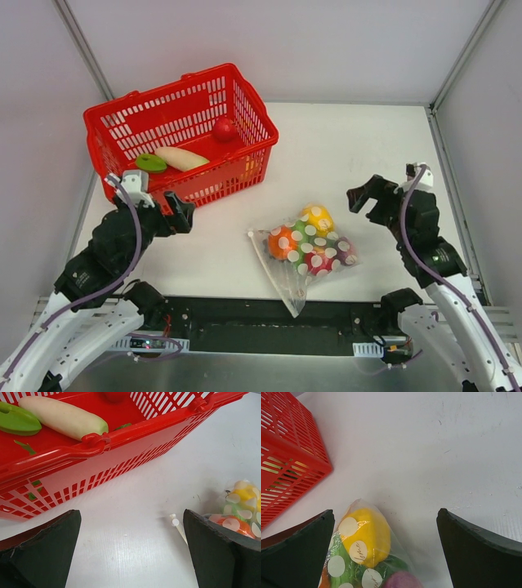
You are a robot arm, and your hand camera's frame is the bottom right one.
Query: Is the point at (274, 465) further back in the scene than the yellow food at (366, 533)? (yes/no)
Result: Yes.
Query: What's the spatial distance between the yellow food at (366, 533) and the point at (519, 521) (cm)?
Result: Somewhere around 22.9 cm.
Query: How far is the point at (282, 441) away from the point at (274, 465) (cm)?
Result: Around 6.1 cm, point to point.
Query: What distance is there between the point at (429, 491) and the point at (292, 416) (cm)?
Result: My estimate is 36.2 cm.
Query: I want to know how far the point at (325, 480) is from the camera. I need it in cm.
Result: 45.3 cm or so.
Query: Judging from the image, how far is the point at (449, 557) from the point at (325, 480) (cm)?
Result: Somewhere around 39.9 cm.
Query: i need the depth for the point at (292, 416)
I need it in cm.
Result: 40.9 cm.
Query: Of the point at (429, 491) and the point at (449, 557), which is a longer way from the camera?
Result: The point at (429, 491) is further.
